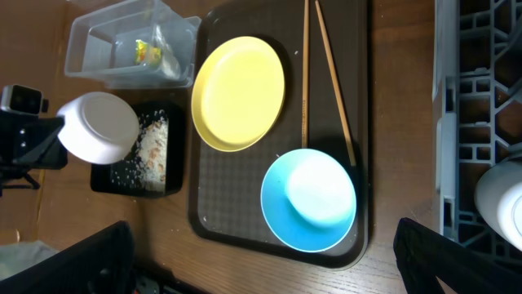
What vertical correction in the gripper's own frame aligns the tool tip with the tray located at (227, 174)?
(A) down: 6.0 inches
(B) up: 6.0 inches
A
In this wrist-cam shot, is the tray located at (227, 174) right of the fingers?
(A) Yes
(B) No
B
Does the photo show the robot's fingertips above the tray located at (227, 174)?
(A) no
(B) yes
A
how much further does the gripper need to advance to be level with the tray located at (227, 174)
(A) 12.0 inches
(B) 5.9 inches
A
